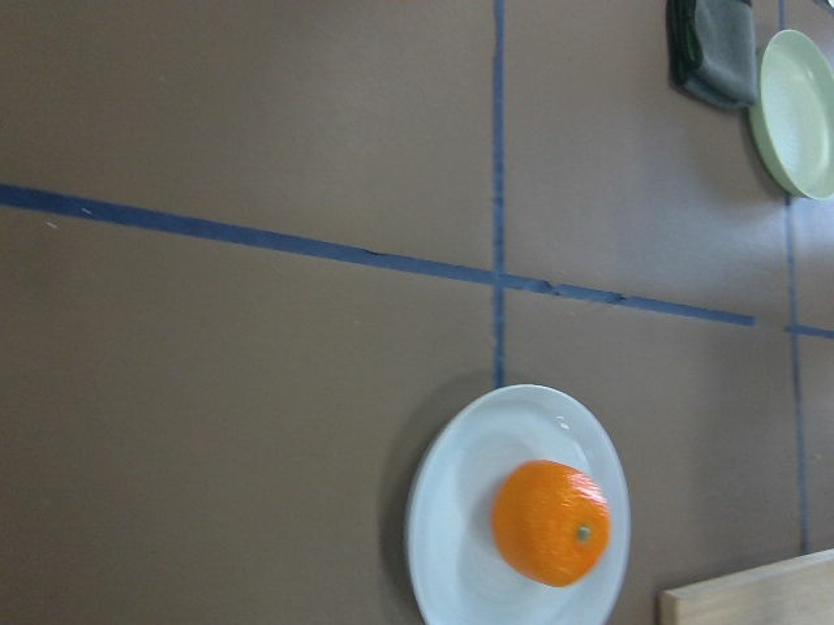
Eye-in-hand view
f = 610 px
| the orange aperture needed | 7.3 centimeters. |
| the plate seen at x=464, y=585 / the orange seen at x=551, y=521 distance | 7.4 centimeters. |
